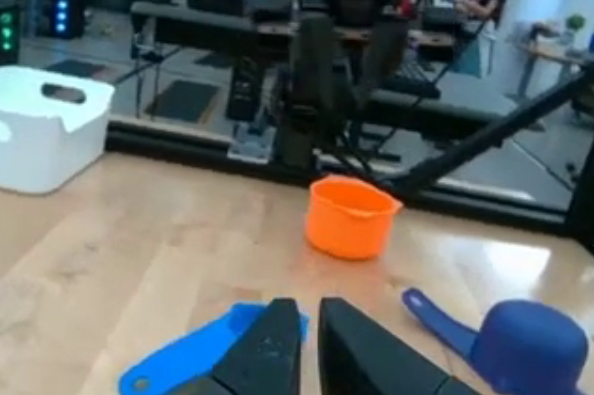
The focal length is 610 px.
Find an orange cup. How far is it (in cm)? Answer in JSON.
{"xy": [358, 224], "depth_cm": 56.3}
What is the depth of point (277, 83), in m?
0.724
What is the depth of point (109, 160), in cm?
72.8
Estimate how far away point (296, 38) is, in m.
0.530
